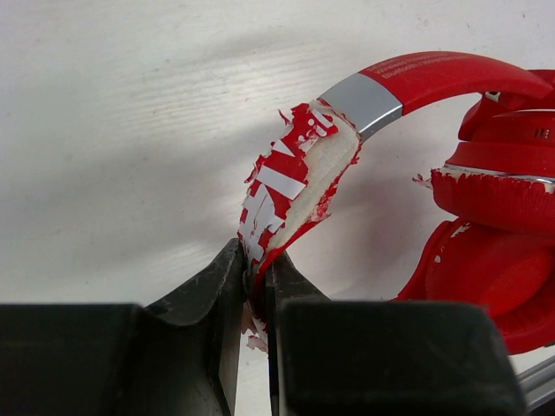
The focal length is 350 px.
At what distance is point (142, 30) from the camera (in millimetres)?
189

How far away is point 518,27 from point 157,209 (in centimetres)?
30.1

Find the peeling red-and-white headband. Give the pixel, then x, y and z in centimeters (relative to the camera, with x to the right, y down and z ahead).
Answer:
(290,184), at (0.4, -0.7, 10.5)

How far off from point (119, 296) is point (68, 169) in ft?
0.267

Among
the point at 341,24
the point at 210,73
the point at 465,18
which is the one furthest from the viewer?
the point at 465,18

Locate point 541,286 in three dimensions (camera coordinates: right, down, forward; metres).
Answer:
(0.139, 0.041, 0.184)

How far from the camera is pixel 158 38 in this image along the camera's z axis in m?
0.192

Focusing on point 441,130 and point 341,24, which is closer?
point 341,24

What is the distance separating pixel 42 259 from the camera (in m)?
0.193

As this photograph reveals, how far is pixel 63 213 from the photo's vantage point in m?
0.193

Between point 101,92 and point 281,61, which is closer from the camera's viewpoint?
point 101,92

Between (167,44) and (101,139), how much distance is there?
6.6 centimetres

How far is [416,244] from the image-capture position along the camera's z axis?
276 millimetres

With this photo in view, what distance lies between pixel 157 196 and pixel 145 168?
0.018m

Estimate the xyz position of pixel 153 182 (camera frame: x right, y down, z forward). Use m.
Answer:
(-0.074, -0.016, 0.205)

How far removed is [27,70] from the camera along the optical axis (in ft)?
0.575

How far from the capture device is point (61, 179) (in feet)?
0.620

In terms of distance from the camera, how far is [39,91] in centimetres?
17.9
